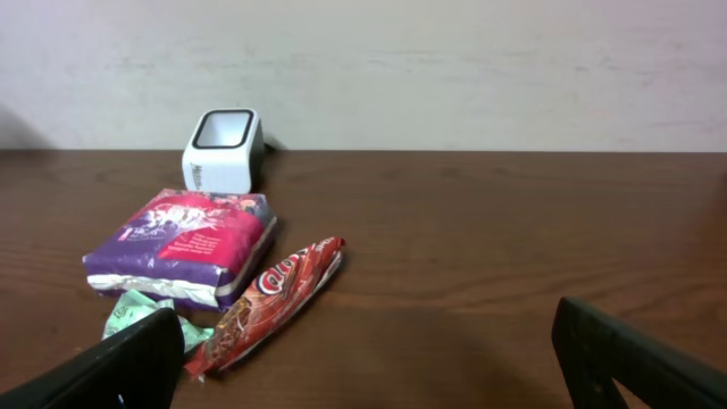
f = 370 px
### Which sits further from the lens, the purple-pink pack at (183, 243) or the white scanner at (224, 149)?
white scanner

### Along the viewing direction, how far away is the green packet at (131, 307), in centimetres? Leave out the unit.
28.1

### Looking at this photo, is pixel (642, 376) farther from the camera than the red wrapper at (274, 300)? Yes or no?
no

### For the log: distance between the purple-pink pack at (183, 243) and pixel (642, 376), in centimetres? Leave out the unit.
31.2

### How far from the camera would you say pixel (55, 23) is, in centimetres? Leave out the unit.
54.7

### Work out how far pixel (240, 295) is from the camera's viewpoint. (Unit: centimetres) Leave out the unit.
31.6

### Estimate the distance between the camera and pixel (67, 178). (Unit: centimetres) Leave out the unit.
55.3

